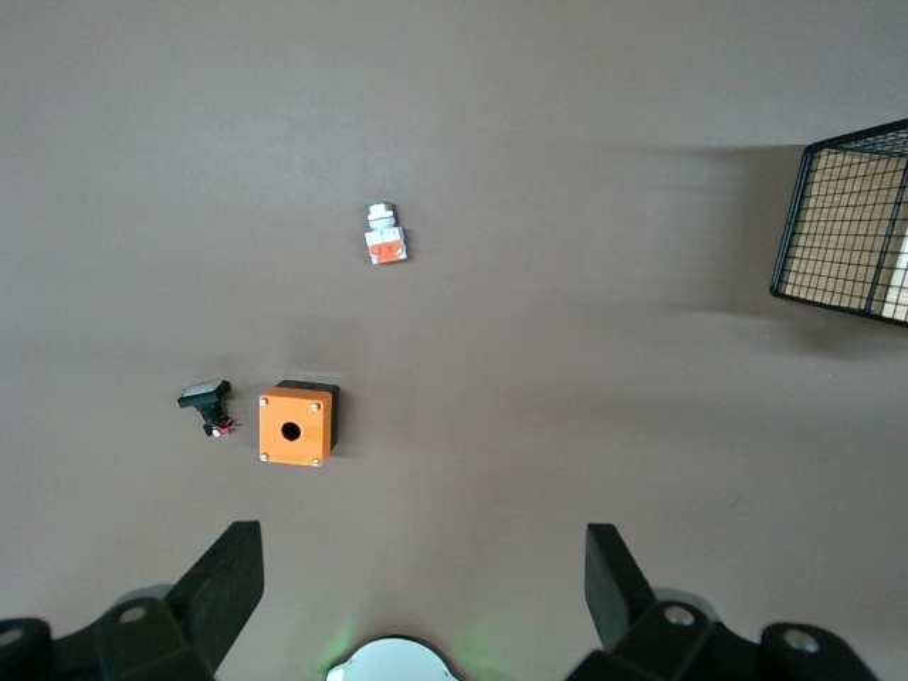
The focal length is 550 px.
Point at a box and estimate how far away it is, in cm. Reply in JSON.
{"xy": [295, 423], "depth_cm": 59.7}
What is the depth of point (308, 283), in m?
0.625
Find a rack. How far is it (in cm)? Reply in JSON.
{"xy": [850, 226], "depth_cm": 51.4}
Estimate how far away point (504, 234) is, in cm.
60.0
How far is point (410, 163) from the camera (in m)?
0.590
